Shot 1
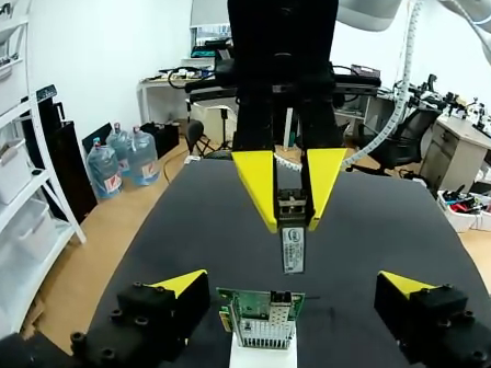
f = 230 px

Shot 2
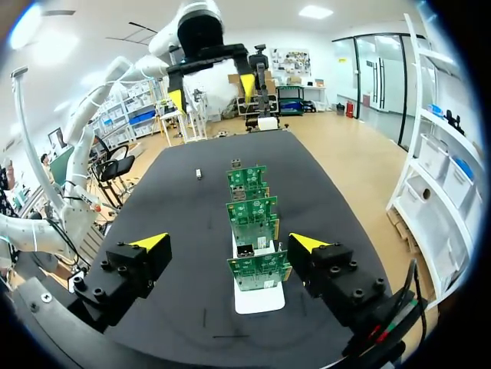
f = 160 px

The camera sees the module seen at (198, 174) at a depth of 54 centimetres.
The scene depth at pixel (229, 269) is 27 centimetres.
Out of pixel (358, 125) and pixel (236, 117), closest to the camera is pixel (358, 125).
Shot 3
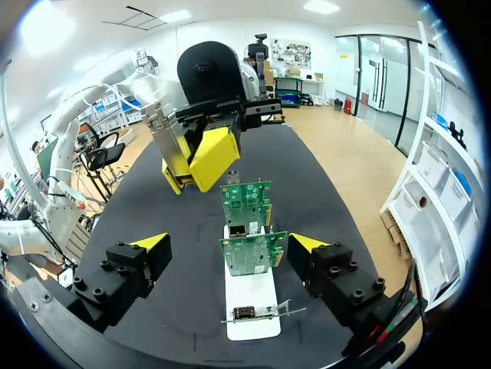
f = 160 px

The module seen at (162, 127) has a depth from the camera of 7 centimetres.
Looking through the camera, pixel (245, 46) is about 272 centimetres away.
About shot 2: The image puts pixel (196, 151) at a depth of 72 centimetres.
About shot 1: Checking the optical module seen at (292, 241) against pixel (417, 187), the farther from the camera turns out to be pixel (417, 187).
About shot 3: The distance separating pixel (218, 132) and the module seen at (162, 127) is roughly 4 centimetres.
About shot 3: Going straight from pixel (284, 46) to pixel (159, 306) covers 478 centimetres.
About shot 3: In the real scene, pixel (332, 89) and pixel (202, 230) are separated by 520 centimetres, point to point.
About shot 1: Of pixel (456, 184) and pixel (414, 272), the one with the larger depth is pixel (456, 184).
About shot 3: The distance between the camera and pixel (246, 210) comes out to 23 centimetres.
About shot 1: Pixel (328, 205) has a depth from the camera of 47 centimetres.
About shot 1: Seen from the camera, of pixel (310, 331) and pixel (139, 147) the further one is pixel (139, 147).
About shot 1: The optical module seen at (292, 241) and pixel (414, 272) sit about 34 centimetres from each other.
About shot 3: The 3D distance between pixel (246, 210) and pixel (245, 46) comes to 393 centimetres.
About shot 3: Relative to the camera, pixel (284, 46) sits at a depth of 299 centimetres.
